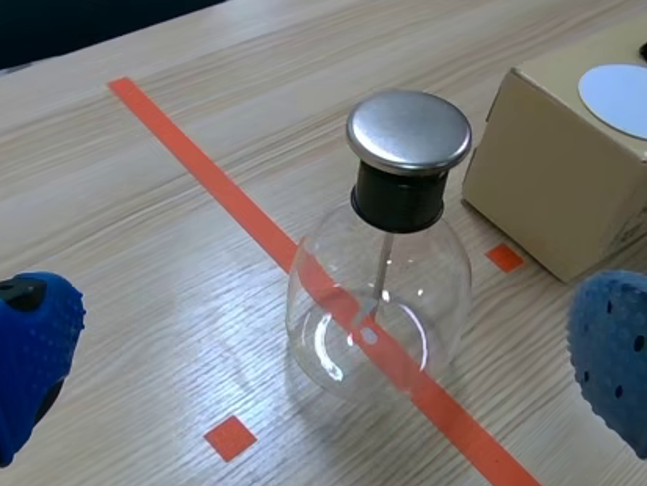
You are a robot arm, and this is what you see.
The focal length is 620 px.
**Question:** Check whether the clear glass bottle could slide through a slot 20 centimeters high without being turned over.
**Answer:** yes

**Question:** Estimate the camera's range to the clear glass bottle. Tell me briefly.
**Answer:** Its depth is about 26.8 centimeters.

